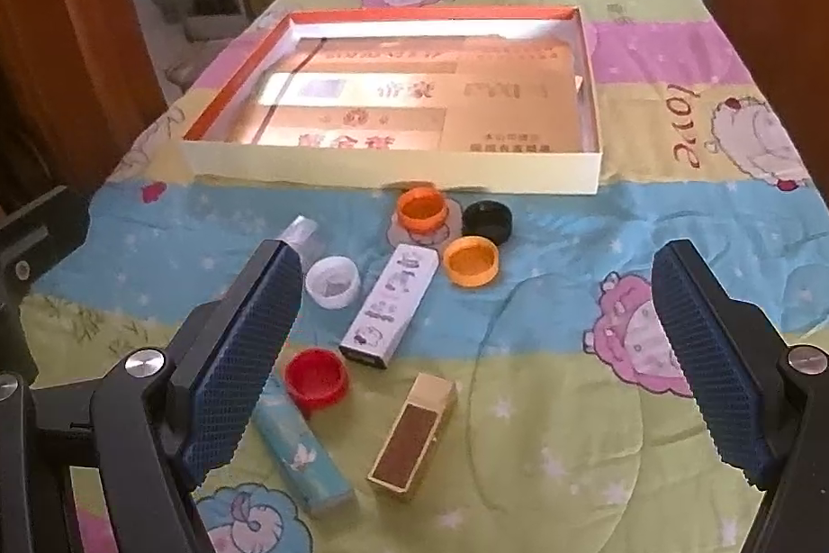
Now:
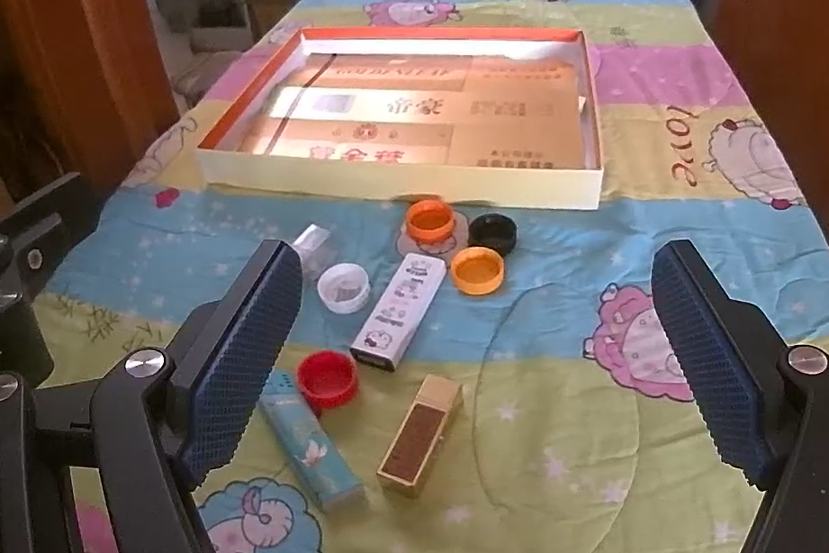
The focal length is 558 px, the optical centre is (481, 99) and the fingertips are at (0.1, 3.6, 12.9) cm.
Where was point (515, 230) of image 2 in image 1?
[510, 217]
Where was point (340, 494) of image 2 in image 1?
[331, 499]
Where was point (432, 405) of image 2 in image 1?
[425, 405]
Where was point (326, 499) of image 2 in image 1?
[315, 505]
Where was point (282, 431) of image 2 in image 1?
[269, 434]
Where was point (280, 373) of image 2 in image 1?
[272, 372]
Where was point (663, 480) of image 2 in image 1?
[666, 480]
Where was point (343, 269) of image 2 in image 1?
[332, 262]
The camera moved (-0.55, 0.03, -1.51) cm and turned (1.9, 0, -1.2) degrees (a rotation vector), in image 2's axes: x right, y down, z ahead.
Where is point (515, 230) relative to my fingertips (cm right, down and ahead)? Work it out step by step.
In image 1: (510, 217)
Lens distortion: small
Corrected for the turn = (510, 217) rotated by (-1.9, 0, 1.2) degrees = (508, 237)
Disparity in x = 508 − 515 = -7 px, too small to triangulate
Estimated depth ≈ 33.9 cm
Right of the camera = (x − centre x) × depth / focal length = (515 − 481) × 33.9 / 558 = 2.1 cm
Down from the camera = (y − centre y) × depth / focal length = (230 − 99) × 33.9 / 558 = 8.0 cm
From the fingertips = (right, down, depth) − fingertips = (2.1, 8.0, 33.9) − (0.1, 3.6, 12.9) = (2.0, 4.4, 21.0) cm
Would the fingertips close on that exact spot? no
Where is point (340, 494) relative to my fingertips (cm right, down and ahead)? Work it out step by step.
In image 1: (331, 499)
Lens distortion: too large to triangulate
Estimated depth ≈ 19.2 cm
Right of the camera ≈ -6.1 cm
Down from the camera ≈ 17.1 cm
From the fingertips = (right, down, depth) − fingertips = (-6.1, 17.1, 19.2) − (0.1, 3.6, 12.9) = (-6.2, 13.5, 6.3) cm
Would the fingertips close on that exact spot? no
